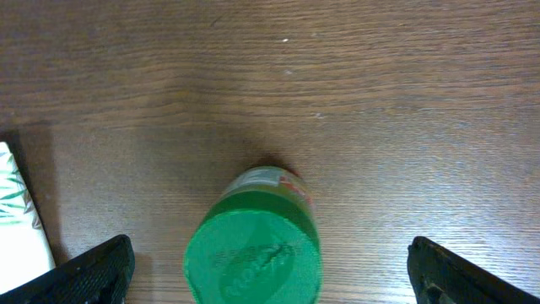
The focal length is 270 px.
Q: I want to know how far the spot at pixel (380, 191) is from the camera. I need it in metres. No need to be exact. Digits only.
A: 0.20
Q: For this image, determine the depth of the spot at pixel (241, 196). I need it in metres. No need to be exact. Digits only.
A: 0.14
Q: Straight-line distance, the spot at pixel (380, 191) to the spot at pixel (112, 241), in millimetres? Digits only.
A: 170
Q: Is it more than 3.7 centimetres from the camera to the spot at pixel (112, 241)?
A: Yes
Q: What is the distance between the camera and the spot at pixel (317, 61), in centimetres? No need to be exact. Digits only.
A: 18
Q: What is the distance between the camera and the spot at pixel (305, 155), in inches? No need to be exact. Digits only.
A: 8
